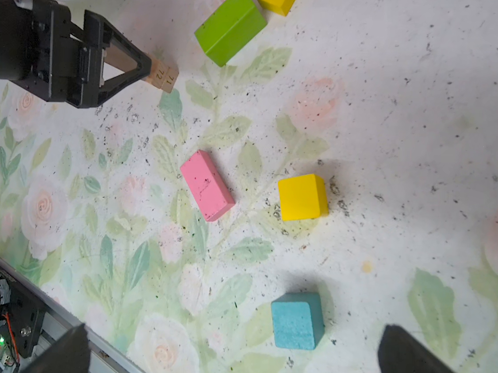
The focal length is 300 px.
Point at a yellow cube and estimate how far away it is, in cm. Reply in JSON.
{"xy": [303, 190], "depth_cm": 21.9}
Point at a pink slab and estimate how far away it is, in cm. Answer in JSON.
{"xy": [212, 195], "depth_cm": 27.5}
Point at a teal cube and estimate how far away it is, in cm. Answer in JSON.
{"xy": [297, 309], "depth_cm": 21.1}
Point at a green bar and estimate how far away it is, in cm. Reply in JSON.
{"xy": [235, 22], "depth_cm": 26.8}
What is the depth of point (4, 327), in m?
0.414
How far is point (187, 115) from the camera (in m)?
0.320
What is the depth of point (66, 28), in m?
0.213
